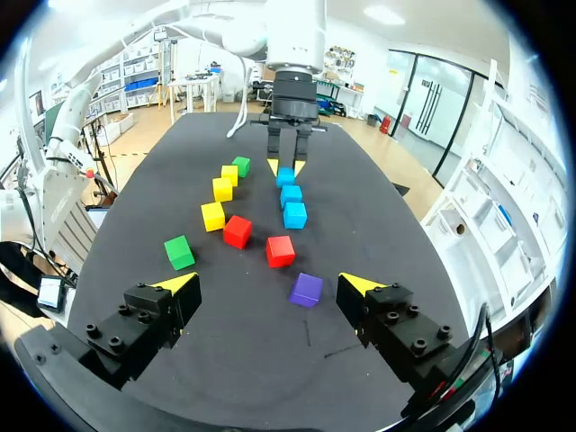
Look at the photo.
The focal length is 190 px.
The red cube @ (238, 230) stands 1.2 in high.
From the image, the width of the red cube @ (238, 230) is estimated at 1.4 in.
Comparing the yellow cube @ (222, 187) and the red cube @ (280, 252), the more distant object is the yellow cube.
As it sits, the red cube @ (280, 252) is 1.2 in tall.
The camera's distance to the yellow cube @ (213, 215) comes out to 10.2 in.
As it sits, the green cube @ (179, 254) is 1.2 in tall.
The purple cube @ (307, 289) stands 1.2 in high.
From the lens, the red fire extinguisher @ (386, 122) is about 143.0 in away.
